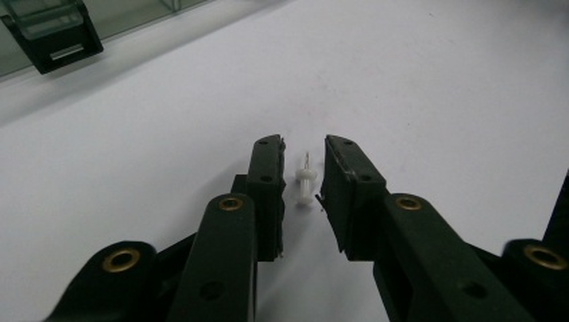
Let me check the distance from pixel (226, 176) to the small white push pin at (305, 185). A rough figure will do. Reply in plain English. 3 centimeters
Which is nearer to the camera, would you say: the small white push pin at (305, 185) or pixel (497, 22)? Reply in plain English. The small white push pin at (305, 185) is closer to the camera.
Between pixel (318, 57) and pixel (497, 22), how far is it? A rough figure will do. Reply in plain English. It comes to 17 centimeters.
